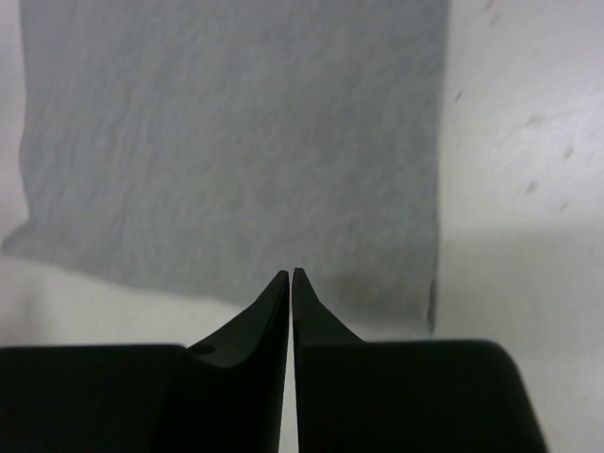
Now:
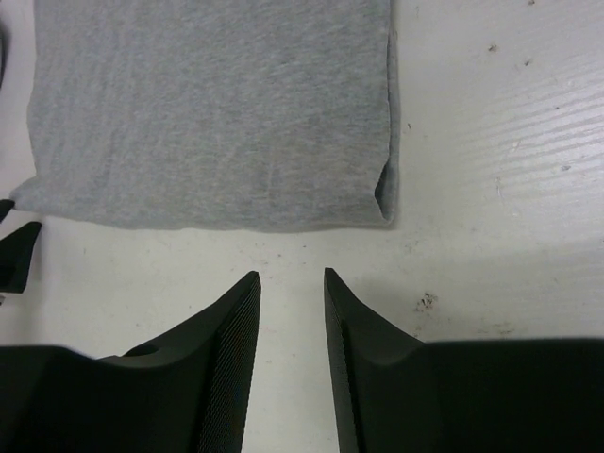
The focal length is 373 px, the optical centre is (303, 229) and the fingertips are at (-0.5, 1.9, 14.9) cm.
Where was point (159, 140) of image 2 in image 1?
[182, 210]
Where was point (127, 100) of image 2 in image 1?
[142, 163]
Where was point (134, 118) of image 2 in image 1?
[151, 182]
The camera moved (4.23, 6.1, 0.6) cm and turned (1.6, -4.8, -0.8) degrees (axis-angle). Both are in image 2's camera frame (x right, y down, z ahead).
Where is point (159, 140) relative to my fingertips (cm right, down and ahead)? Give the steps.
In image 1: (182, 210)
Lens distortion: small
Corrected for the turn = (182, 210) rotated by (-1.6, 4.8, 0.8) degrees = (216, 219)
Shift in y = 219 - 140 = 79 px
Pixels from centre = 219 - 229 = -10 px
Depth = (focal length × move down - pixels from centre × move ahead) / shift = (373 × 6.1 - (-10) × 0.6) / 79 = (2275.3 - (-6)) / 79 = 2281.3 / 79 = 28.9 cm
Right of the camera = (x - centre x) × depth / focal length = (159 - 303) × 28.9 / 373 = -11.2 cm
Down from the camera = (y - centre y) × depth / focal length = (140 - 229) × 28.9 / 373 = -6.9 cm
Offset = (right, down, depth) - fingertips = (-11.2, -6.9, 28.9) - (-0.5, 1.9, 14.9) = (-10.7, -8.8, 14.0) cm
If I closed now, would that point be between the fingertips? no
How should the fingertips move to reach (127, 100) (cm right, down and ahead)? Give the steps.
In image 1: (142, 163)
Lens distortion: small
Corrected for the turn = (142, 163) rotated by (-1.6, 4.8, 0.8) degrees = (179, 174)
Shift in y = 174 - 100 = 74 px
Pixels from centre = 174 - 229 = -55 px
Depth = (focal length × move down - pixels from centre × move ahead) / shift = (373 × 6.1 - (-55) × 0.6) / 74 = (2275.3 - (-33)) / 74 = 2308.3 / 74 = 31.2 cm
Right of the camera ≈ -14.9 cm
Down from the camera ≈ -11.0 cm
Offset = (right, down, depth) - fingertips = (-14.9, -11.0, 31.2) - (-0.5, 1.9, 14.9) = (-14.4, -12.9, 16.3) cm
If I closed now, would that point be between the fingertips? no
